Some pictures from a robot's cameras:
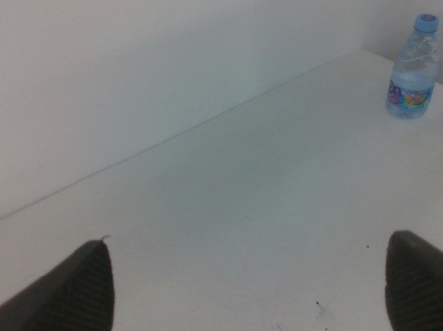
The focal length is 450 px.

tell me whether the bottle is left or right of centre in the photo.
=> Right.
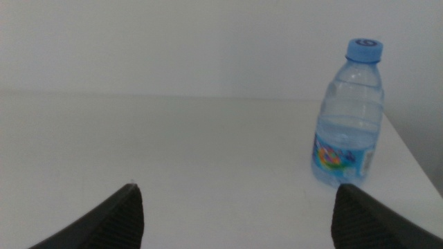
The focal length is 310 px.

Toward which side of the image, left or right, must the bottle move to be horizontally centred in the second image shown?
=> Left.
